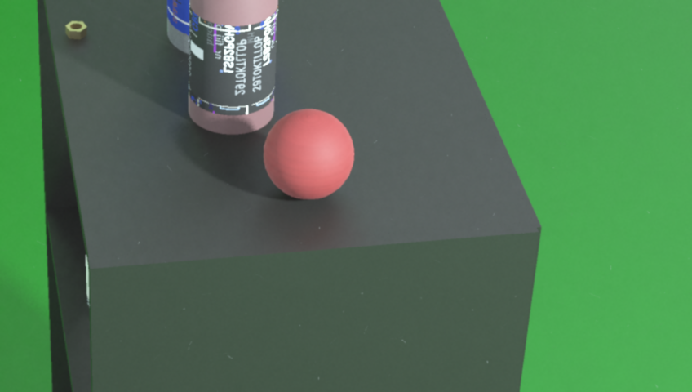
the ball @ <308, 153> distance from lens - 1.31 meters.
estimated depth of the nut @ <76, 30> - 1.48 meters.
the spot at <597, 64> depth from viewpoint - 2.86 meters.
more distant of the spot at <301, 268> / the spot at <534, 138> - The spot at <534, 138>.
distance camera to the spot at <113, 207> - 1.33 meters.
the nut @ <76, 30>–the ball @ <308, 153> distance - 0.25 meters.
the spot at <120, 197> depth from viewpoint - 1.34 meters.
